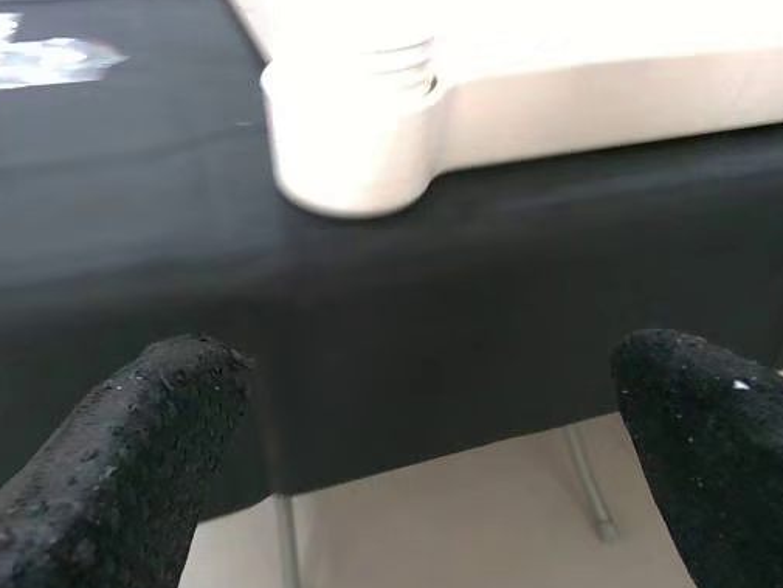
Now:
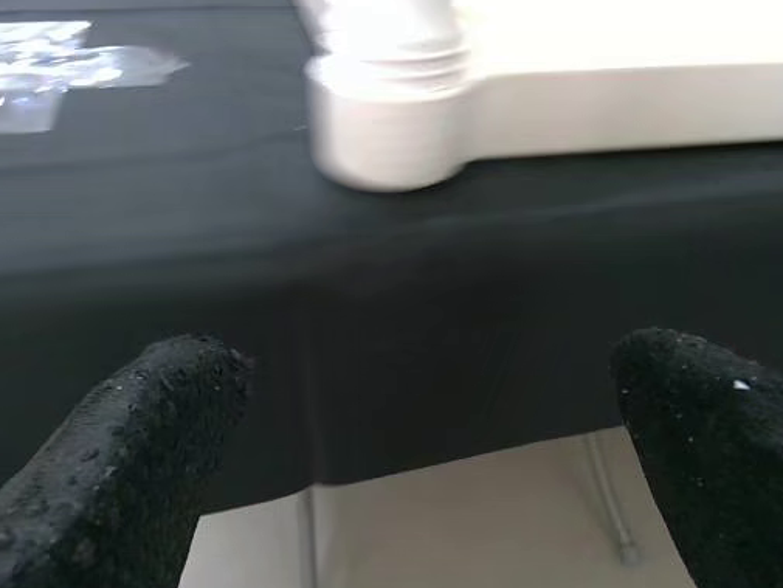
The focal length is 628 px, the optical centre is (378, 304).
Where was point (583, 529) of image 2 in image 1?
[562, 509]
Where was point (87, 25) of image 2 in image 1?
[15, 18]
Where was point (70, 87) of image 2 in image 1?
out of view
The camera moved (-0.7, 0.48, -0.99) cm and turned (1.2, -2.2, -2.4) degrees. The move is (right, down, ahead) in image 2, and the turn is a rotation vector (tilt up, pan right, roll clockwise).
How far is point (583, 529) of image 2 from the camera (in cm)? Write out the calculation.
Same point in image 1: (562, 509)
Lens distortion: small
Without the rotation = (562, 509) rotated by (-1.2, 2.2, 2.4) degrees = (581, 534)
Parallax in y = 534 - 529 = 5 px, too small to triangulate
Estimated depth ≈ 90.5 cm
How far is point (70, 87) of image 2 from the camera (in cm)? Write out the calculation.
Same point in image 1: out of view, so can't triangulate
Estimated depth ≈ 26.8 cm
